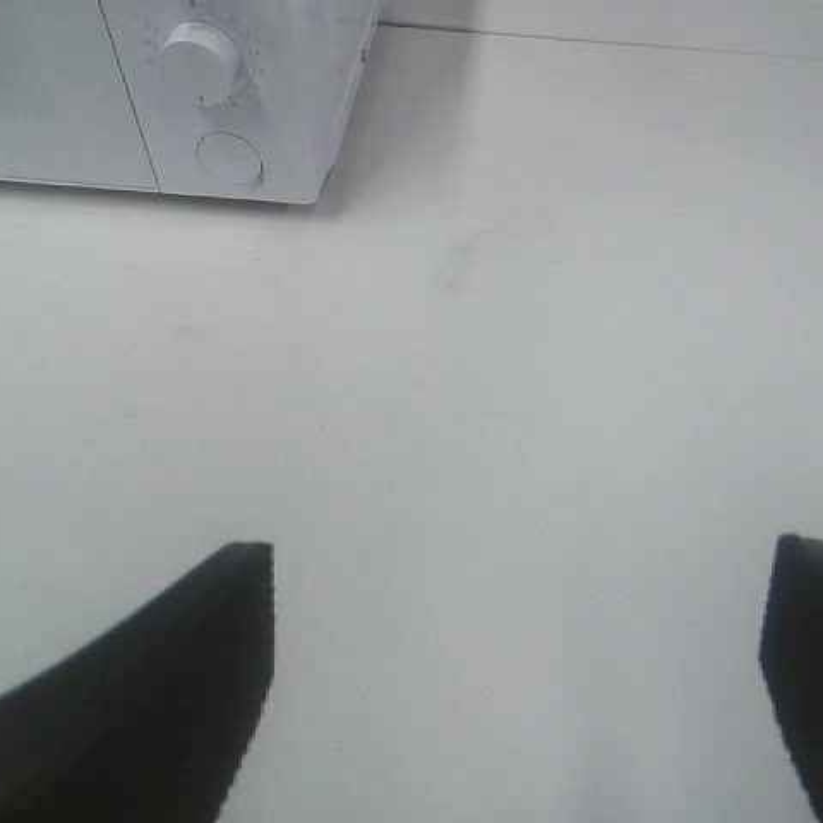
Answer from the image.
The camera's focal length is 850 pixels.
The true width of the round button at x=230, y=158 is 3.5 cm.
Along the camera's viewing axis, the round button at x=230, y=158 is 48.9 cm out.
